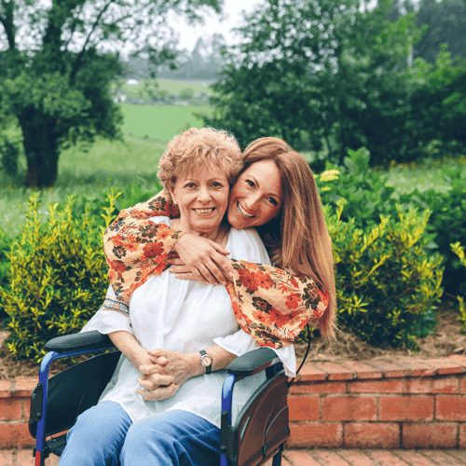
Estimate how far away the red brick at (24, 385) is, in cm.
258.2
